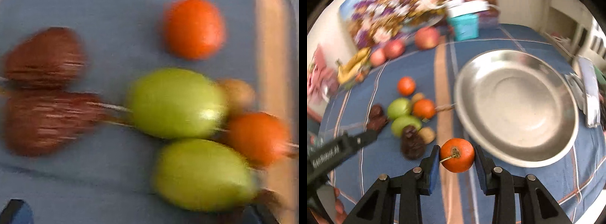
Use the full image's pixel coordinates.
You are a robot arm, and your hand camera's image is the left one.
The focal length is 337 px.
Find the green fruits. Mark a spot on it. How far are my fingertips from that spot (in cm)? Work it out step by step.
Where the fingertips would meet: pixel (132, 199), depth: about 13.1 cm
Green fruits: pixel (176, 103), depth: about 16.7 cm
Ahead = object depth - fingertip depth = 16.7 - 13.1 = 3.6 cm
Right of the fingertips: about 2.1 cm
Down from the fingertips: about -3.9 cm
Straight-line distance = sqrt(ahead^2 + right^2 + down^2) = sqrt(3.6^2 + 2.1^2 + (-3.9)^2) = 5.7 cm
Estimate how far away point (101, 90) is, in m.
0.19
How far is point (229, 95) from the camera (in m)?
0.19
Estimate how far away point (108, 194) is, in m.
0.17
